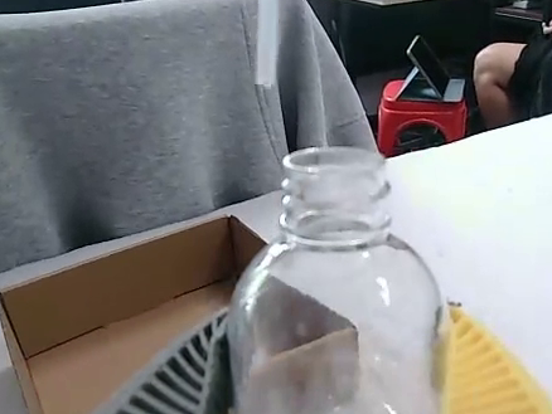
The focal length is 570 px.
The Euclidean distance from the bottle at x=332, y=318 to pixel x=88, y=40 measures 15.7 inches.
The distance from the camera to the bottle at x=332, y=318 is 4.0 inches.
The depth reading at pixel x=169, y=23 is 18.0 inches.
